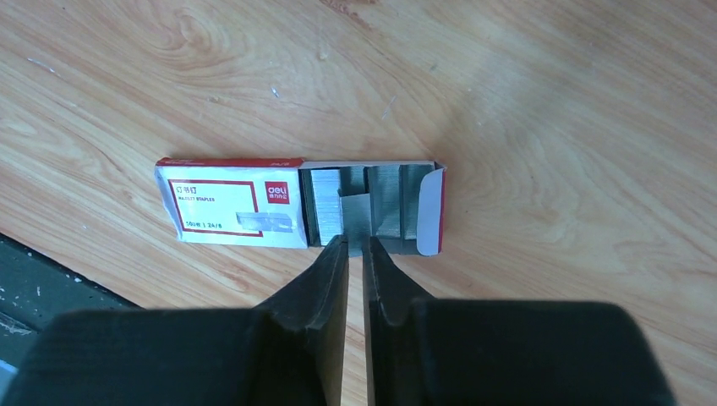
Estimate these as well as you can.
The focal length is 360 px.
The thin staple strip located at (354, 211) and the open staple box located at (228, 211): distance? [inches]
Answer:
2.2 inches
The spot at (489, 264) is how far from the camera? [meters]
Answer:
0.160 meters
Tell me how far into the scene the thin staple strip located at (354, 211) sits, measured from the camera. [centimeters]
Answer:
15.0 centimeters
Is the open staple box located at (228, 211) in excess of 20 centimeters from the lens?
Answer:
No
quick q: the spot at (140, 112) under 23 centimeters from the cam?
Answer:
Yes
